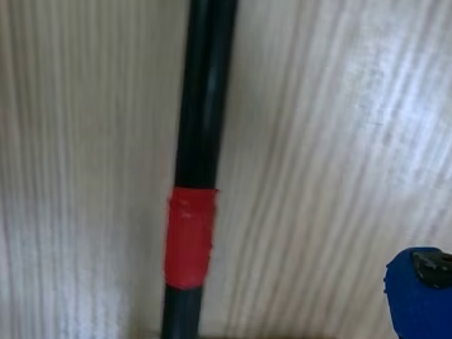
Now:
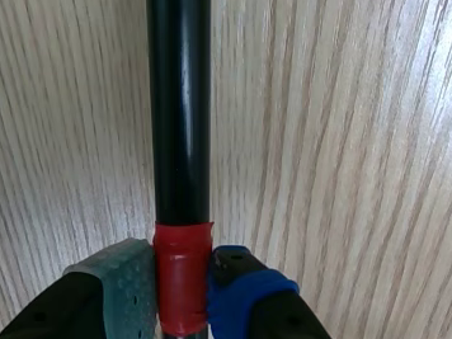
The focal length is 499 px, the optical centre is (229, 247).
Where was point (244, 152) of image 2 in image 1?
[256, 140]
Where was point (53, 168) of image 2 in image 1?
[90, 136]
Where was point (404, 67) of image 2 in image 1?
[388, 84]
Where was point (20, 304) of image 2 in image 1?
[35, 261]
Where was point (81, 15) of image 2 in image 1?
[142, 8]
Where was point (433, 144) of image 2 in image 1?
[403, 148]
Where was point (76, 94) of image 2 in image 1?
[124, 73]
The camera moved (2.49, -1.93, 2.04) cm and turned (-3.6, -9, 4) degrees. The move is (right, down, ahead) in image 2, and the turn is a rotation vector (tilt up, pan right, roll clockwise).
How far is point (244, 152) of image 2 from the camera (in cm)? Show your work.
Same point in image 1: (256, 140)
Lens distortion: small
Without the rotation = (256, 140) rotated by (3.6, 9, -4) degrees = (328, 100)
Parallax in x = 328 - 244 = 84 px
Pixels from centre = 328 - 229 = 99 px
Depth = (focal length * move right - pixels from centre * move ahead) / parallax = (499 * 2.49 - 99 * 2.04) / 84 = (1242.51 - 201.96) / 84 = 1040.55 / 84 = 12.4 cm
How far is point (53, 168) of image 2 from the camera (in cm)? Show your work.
Same point in image 1: (90, 136)
Lens distortion: small
Without the rotation = (90, 136) rotated by (3.6, 9, -4) degrees = (162, 114)
Parallax in x = 162 - 53 = 109 px
Pixels from centre = 162 - 229 = -67 px
Depth = (focal length * move right - pixels from centre * move ahead) / parallax = (499 * 2.49 - (-67) * 2.04) / 109 = (1242.51 - (-136.68)) / 109 = 1379.19 / 109 = 12.7 cm
